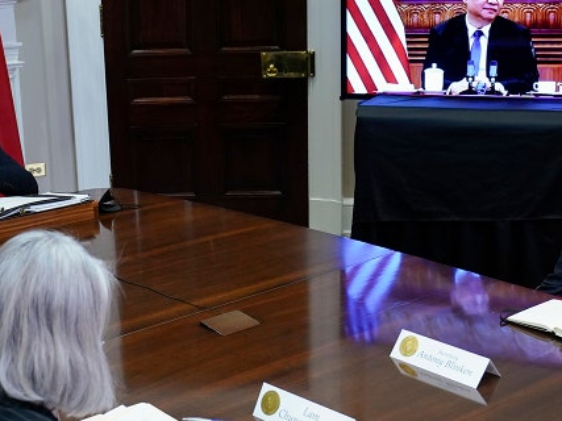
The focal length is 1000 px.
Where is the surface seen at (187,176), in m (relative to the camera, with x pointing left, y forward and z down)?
(0.51, 5.49, -0.18)

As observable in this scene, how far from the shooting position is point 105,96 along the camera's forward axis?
5.37m

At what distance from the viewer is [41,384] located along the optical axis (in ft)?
4.66

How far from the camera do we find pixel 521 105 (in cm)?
426

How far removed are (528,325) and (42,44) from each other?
3.70 meters

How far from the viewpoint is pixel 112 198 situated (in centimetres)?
334

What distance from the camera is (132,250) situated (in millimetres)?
2836

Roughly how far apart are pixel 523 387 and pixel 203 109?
3.72 metres

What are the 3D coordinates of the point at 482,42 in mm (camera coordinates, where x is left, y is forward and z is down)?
(-899, 4489, -749)

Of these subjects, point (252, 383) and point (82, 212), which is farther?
point (82, 212)

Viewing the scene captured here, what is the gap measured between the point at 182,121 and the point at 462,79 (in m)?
1.61

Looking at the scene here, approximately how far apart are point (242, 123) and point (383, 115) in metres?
1.25

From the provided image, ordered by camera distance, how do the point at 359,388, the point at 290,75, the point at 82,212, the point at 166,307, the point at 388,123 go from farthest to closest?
the point at 290,75 > the point at 388,123 > the point at 82,212 > the point at 166,307 > the point at 359,388

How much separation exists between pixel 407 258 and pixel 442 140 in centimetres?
164

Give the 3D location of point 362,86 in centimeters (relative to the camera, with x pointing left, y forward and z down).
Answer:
(-39, 479, -59)

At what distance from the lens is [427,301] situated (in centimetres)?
235

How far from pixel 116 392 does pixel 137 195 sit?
168cm

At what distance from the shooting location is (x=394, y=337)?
7.03 ft

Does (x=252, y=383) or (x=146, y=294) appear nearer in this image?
(x=252, y=383)

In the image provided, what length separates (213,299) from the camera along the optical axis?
2.42 m

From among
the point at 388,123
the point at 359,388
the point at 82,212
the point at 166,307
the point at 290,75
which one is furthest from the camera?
the point at 290,75

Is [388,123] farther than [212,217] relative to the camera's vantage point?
Yes

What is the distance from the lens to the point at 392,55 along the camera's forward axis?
4.71 m
